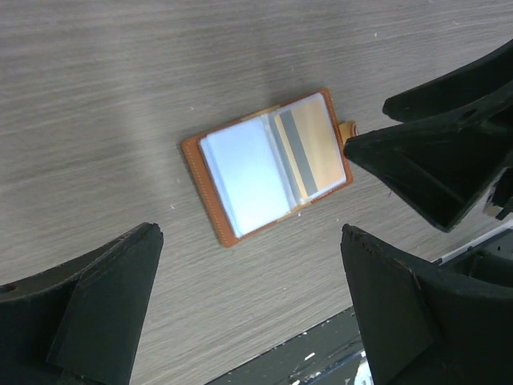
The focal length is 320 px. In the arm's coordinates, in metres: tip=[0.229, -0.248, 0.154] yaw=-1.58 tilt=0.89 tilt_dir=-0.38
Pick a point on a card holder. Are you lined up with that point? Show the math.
Card holder: pixel (269, 164)
Going straight down, the gripper lands at: (187, 206)
Error right in the picture ≈ 0.074 m
Error up in the picture ≈ 0.037 m
Picture right, in the arm's axes = (cos(yaw), sin(yaw)) = (cos(-1.58), sin(-1.58)) = (-0.009, -1.000)
Picture up, in the arm's axes = (-sin(yaw), cos(yaw)) = (1.000, -0.009)
Move = error right · picture right + error up · picture up = 0.074 · (-0.009, -1.000) + 0.037 · (1.000, -0.009) = (0.036, -0.074) m
Target = tip + move = (0.229, -0.248) + (0.036, -0.074) = (0.265, -0.322) m
Distance to move = √(0.036² + (-0.074)²) = 0.082 m
Lined up (within 0.02 m)? 0.082 ≥ 0.02, so no
